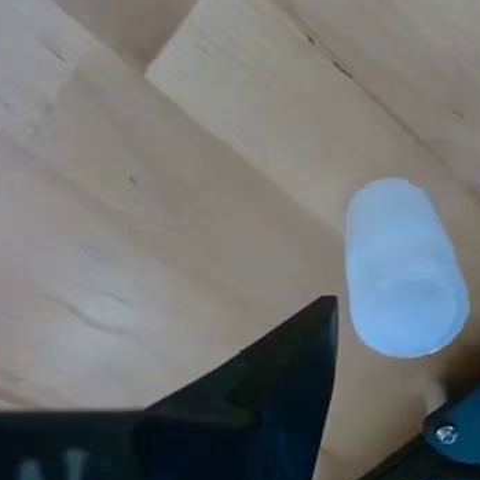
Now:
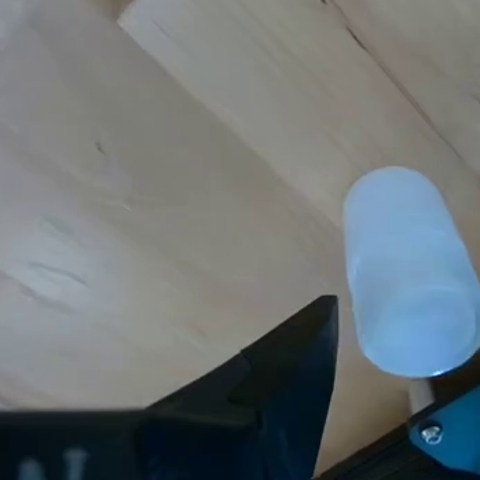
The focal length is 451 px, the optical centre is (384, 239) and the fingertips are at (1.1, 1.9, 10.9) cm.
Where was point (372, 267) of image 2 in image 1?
[366, 262]
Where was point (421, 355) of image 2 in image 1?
[410, 336]
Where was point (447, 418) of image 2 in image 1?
[460, 417]
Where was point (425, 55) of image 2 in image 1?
[405, 78]
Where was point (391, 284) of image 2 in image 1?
[379, 271]
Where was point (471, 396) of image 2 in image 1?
[479, 394]
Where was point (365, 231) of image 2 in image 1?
[359, 232]
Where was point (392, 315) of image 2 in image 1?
[383, 304]
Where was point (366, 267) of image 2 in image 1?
[361, 261]
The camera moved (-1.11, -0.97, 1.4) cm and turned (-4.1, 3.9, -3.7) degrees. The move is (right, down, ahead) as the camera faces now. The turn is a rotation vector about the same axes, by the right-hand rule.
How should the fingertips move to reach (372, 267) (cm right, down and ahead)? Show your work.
Match in image 1: (366, 262)
Lens distortion: small
Corrected for the turn = (366, 262) rotated by (4.1, -3.9, 3.7) degrees = (335, 228)
Disparity in y = 228 − 267 = -39 px
Pixels from centre = 228 − 239 = -11 px
Depth = (focal length × move down − pixels from centre × move ahead) / disparity = (451 × (-0.97) − (-11) × 1.4) / (-39) = (-437.47 − (-15.4)) / (-39) = -422.07 / (-39) = 10.8 cm
Right of the camera = (x − centre x) × depth / focal length = (372 − 384) × 10.8 / 451 = -0.3 cm
Down from the camera = (y − centre y) × depth / focal length = (267 − 239) × 10.8 / 451 = 0.7 cm
From the fingertips = (right, down, depth) − fingertips = (-0.3, 0.7, 10.8) − (1.1, 1.9, 10.9) = (-1.4, -1.2, -0.1) cm
Between the fingers? maybe
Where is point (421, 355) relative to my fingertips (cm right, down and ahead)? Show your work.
Match in image 1: (410, 336)
Lens distortion: small
Corrected for the turn = (410, 336) rotated by (4.1, -3.9, 3.7) degrees = (374, 303)
Disparity in y = 303 − 355 = -52 px
Pixels from centre = 303 − 239 = 64 px
Depth = (focal length × move down − pixels from centre × move ahead) / disparity = (451 × (-0.97) − 64 × 1.4) / (-52) = (-437.47 − 89.6) / (-52) = -527.07 / (-52) = 10.1 cm
Right of the camera = (x − centre x) × depth / focal length = (421 − 384) × 10.1 / 451 = 0.8 cm
Down from the camera = (y − centre y) × depth / focal length = (355 − 239) × 10.1 / 451 = 2.6 cm
From the fingertips = (right, down, depth) − fingertips = (0.8, 2.6, 10.1) − (1.1, 1.9, 10.9) = (-0.3, 0.7, -0.8) cm
Between the fingers? yes
